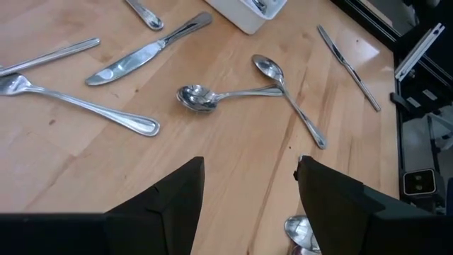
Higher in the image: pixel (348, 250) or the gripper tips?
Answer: the gripper tips
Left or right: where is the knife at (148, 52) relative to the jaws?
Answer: left
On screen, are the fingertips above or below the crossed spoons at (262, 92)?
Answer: below
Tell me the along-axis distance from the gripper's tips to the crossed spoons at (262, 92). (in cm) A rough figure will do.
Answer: 24
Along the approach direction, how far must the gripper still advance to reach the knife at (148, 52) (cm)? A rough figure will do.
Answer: 20
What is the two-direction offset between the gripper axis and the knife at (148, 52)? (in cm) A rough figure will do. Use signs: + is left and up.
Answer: 11, 5
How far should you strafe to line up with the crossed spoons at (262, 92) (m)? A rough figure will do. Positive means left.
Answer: -0.04
